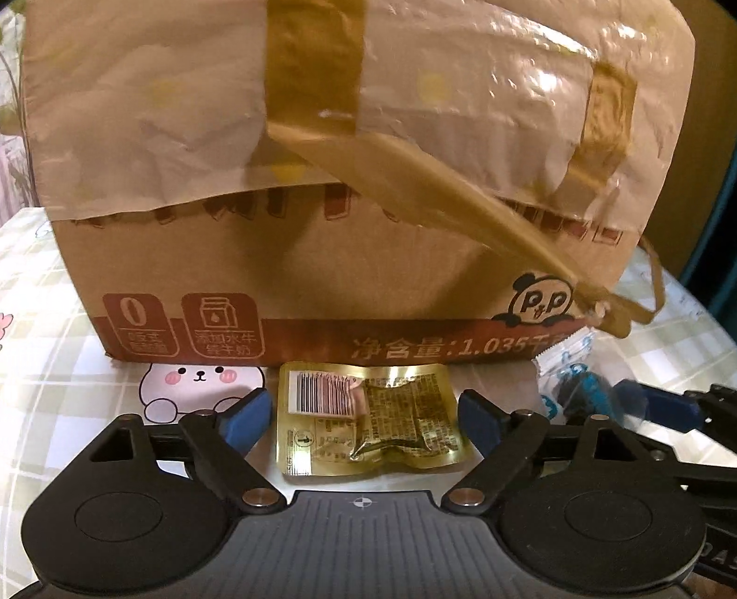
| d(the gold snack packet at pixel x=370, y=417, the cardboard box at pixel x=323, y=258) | 7.4 centimeters |
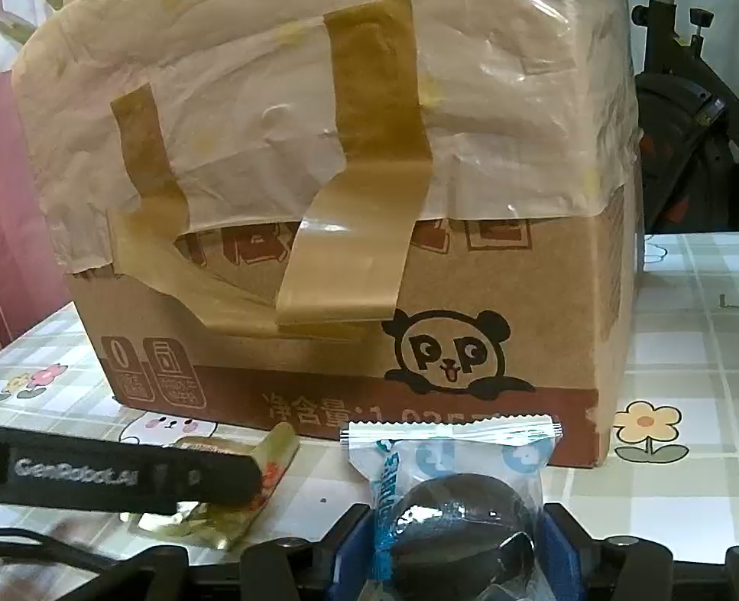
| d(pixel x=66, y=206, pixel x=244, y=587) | 25.3 centimeters |
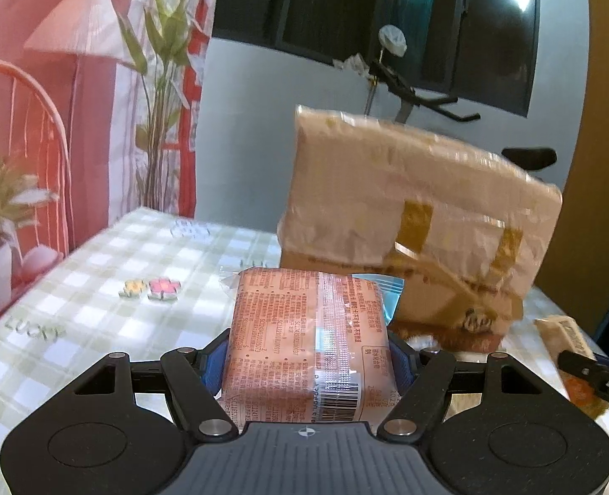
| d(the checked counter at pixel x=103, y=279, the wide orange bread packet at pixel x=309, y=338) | 35.4 centimeters |
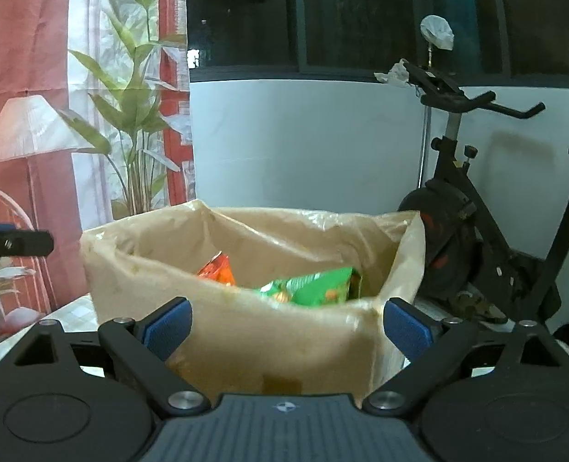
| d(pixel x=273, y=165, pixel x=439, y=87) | 73.3 centimeters |
